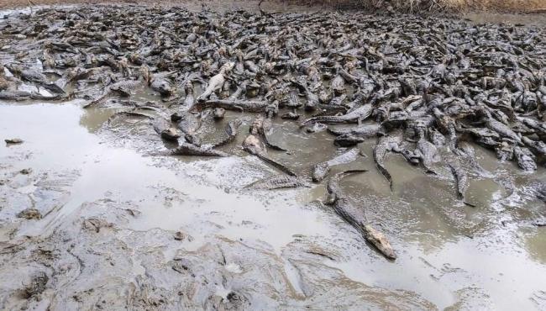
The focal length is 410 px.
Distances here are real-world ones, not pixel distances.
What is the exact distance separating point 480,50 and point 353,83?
473 centimetres

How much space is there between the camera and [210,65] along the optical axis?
8820 mm

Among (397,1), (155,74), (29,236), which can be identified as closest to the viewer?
(29,236)

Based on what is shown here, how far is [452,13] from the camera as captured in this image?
15797 millimetres

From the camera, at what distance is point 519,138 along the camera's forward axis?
5824mm

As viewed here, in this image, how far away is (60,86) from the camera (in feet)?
24.5

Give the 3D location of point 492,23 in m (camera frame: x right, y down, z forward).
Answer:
(7.80, -4.67, 14.52)

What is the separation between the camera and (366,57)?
9.96 meters

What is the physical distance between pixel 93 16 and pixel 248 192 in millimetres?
11607

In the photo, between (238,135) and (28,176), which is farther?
(238,135)

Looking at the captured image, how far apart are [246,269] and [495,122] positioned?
477cm

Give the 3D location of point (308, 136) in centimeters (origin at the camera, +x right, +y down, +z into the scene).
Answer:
(52, -28, 596)

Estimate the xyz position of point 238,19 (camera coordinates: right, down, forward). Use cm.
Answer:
(-120, -469, 1412)

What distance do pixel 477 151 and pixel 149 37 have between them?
354 inches

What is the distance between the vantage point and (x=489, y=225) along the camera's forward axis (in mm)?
4172

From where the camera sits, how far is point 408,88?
7590 mm

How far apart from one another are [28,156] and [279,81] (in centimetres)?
459

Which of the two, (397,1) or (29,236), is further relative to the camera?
(397,1)

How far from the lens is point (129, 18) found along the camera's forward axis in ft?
43.5

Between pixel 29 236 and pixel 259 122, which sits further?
pixel 259 122

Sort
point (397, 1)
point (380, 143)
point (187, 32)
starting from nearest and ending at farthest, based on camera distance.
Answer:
1. point (380, 143)
2. point (187, 32)
3. point (397, 1)

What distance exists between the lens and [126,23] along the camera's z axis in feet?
42.0

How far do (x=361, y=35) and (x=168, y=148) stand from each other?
8.48 meters
